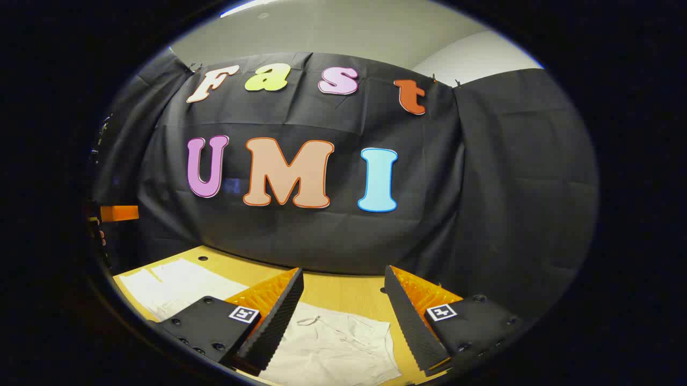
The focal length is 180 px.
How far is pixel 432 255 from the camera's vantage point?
71.4cm

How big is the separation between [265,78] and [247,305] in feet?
3.08

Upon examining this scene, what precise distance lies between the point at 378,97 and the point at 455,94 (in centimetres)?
58.1

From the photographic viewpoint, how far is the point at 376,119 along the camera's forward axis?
26.01 inches

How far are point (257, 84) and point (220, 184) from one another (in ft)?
1.81

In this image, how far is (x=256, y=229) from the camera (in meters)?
0.64

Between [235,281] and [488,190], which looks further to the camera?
[488,190]

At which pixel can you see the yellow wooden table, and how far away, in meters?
[343, 292], 0.545 meters

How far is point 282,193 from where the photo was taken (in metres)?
0.63

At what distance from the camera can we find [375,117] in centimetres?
65.9

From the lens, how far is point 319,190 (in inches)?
25.47

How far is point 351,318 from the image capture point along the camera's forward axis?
387 mm

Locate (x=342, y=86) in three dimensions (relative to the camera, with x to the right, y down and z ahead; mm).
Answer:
(-9, -578, 635)

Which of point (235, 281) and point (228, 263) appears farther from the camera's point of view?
point (228, 263)

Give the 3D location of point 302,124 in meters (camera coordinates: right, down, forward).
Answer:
(-0.168, -0.331, 0.617)

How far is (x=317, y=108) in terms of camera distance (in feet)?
2.05

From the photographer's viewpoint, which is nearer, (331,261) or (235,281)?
(235,281)

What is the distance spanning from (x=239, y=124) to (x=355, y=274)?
2.941ft
